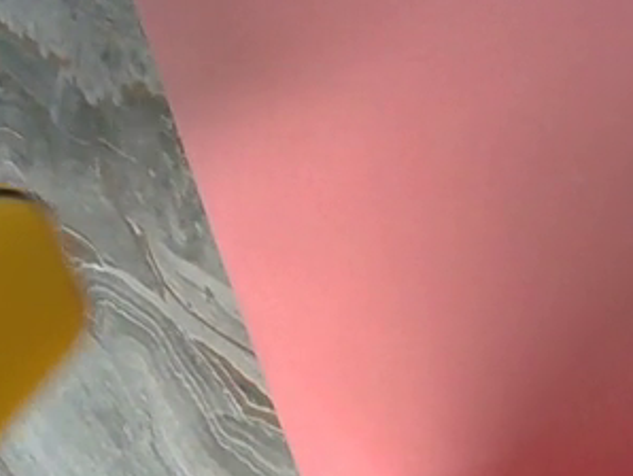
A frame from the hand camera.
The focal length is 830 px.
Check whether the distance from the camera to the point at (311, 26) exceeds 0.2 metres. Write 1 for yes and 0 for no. 0
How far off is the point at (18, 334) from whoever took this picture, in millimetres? 74
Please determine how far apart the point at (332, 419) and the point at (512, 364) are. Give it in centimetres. 3.4
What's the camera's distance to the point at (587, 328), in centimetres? 8.3
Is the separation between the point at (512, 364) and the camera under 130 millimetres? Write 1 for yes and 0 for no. 1
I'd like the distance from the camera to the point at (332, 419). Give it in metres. 0.117
